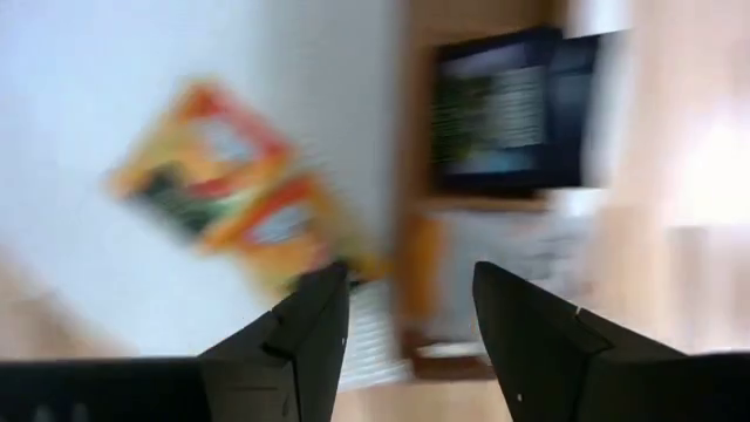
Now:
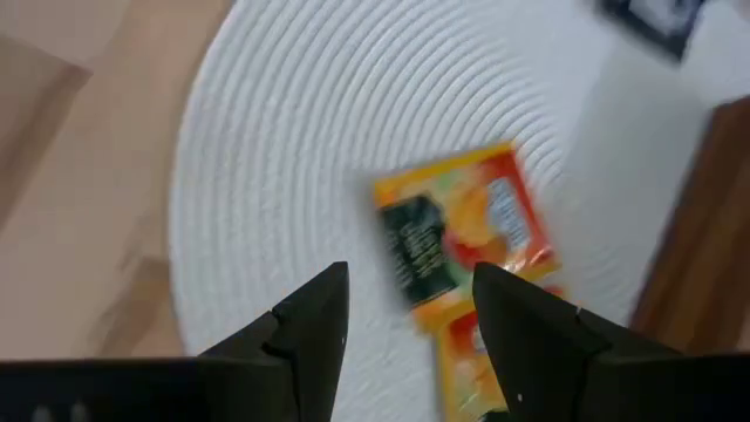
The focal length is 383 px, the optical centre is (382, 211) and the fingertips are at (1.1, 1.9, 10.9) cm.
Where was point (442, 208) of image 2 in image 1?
[178, 168]
